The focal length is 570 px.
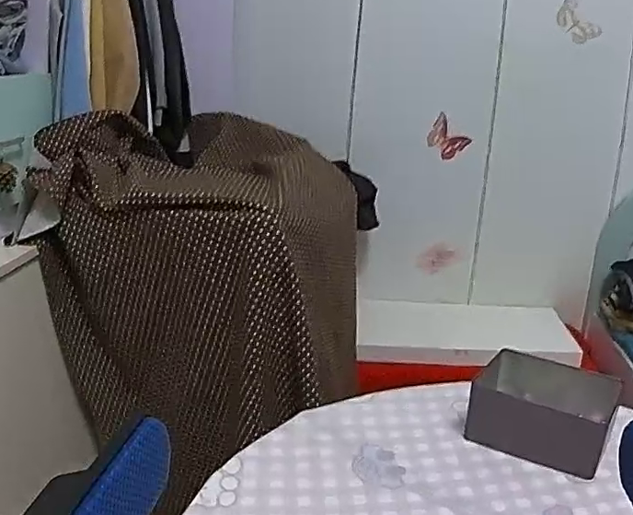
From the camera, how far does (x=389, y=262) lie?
166.1 cm

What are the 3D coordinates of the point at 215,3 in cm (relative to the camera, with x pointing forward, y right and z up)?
(142.7, -29.3, 69.0)

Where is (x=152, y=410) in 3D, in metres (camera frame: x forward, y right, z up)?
(1.032, -0.322, -0.290)

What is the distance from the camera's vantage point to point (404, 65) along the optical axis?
1.48 meters

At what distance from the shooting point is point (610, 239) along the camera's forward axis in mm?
1514

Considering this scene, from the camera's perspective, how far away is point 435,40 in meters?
1.45

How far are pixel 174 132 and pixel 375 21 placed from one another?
2.024 ft

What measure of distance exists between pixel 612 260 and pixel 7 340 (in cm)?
156.4

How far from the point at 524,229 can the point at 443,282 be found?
0.954 feet

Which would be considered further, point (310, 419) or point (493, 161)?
point (493, 161)

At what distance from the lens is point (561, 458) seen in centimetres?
47.9

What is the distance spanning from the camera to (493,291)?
5.396 feet

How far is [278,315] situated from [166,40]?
831 millimetres

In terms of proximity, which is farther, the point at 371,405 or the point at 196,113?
the point at 196,113

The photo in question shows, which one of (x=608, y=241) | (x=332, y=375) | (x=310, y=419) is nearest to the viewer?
(x=310, y=419)

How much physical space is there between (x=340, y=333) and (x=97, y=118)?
688 mm

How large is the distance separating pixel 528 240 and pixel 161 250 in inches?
43.48

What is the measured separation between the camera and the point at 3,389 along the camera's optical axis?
2.666 feet

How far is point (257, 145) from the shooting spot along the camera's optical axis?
132.2cm

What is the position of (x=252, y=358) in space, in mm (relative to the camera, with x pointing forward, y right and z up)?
(896, -104, -161)

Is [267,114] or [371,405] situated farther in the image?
[267,114]

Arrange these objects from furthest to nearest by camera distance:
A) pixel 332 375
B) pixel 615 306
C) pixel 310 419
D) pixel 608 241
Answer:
pixel 608 241, pixel 615 306, pixel 332 375, pixel 310 419

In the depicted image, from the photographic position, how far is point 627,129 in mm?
1430
